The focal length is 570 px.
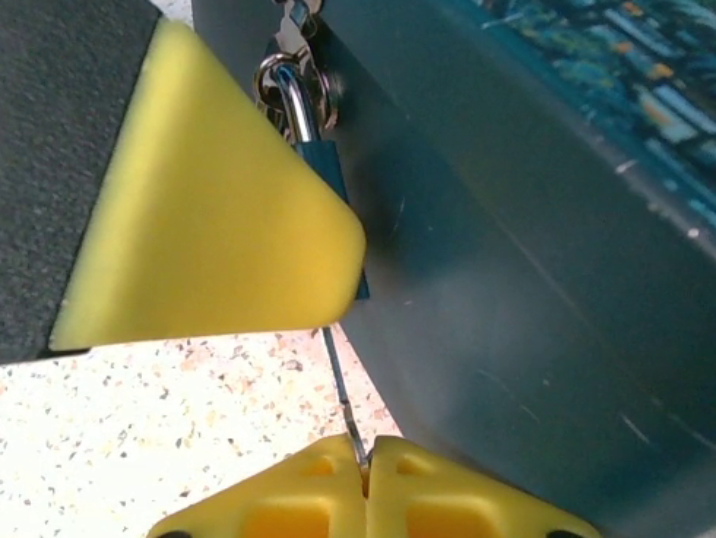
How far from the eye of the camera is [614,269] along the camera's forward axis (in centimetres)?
4.8

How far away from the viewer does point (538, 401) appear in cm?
6.8

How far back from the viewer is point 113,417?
0.185 metres

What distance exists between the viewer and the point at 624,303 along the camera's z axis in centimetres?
4.8

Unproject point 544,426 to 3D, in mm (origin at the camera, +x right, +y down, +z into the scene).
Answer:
(22, 19, 69)

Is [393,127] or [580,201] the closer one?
[580,201]

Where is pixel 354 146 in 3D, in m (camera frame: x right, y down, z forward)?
(-0.001, -0.022, 0.103)

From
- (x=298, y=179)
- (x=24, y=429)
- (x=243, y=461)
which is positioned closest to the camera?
(x=298, y=179)

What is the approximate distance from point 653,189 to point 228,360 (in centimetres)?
15.8

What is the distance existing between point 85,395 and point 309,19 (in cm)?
15.1

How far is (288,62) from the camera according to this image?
0.103 metres

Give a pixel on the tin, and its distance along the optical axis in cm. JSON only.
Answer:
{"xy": [591, 193], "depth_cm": 4.8}

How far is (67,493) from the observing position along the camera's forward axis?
0.177 meters

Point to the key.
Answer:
[342, 383]

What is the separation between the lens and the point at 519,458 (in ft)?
0.250

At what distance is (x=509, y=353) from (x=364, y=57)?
47 mm

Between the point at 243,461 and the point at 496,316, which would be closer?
the point at 496,316

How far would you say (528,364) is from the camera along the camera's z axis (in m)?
0.068

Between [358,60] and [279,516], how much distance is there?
6.5 centimetres
